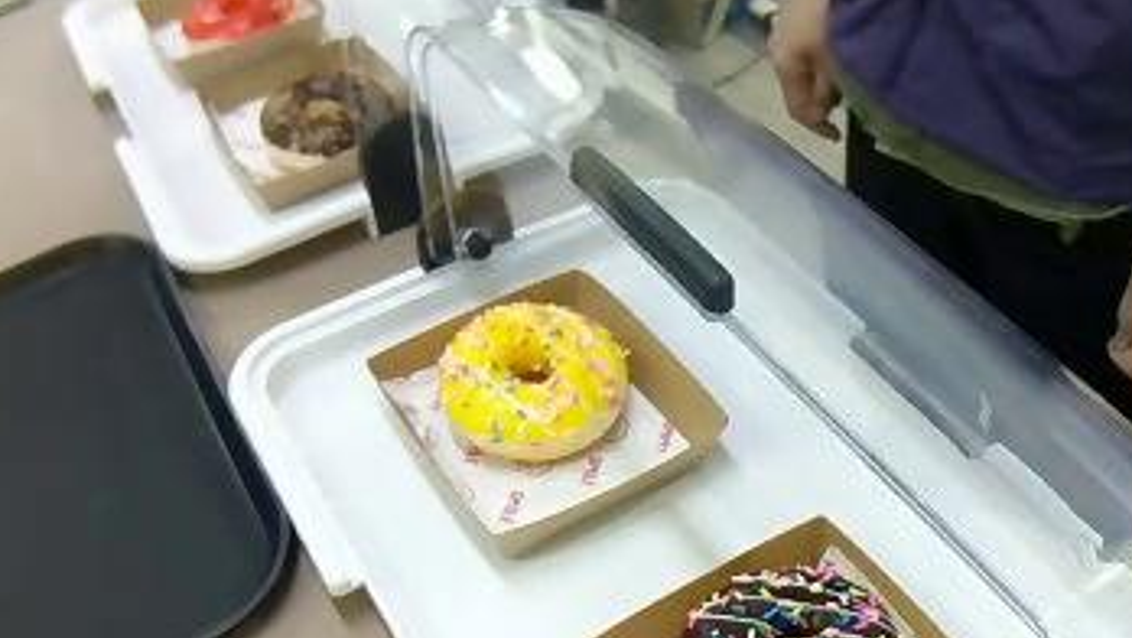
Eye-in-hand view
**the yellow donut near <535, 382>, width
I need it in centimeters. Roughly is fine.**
Approximately 9 centimeters.

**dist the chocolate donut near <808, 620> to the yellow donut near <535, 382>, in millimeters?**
Approximately 193 millimeters.

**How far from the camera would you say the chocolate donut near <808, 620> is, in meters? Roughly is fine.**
Approximately 0.47 meters.

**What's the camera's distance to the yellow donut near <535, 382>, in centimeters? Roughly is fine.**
Approximately 58 centimeters.

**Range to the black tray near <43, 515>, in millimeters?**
Approximately 564 millimeters.

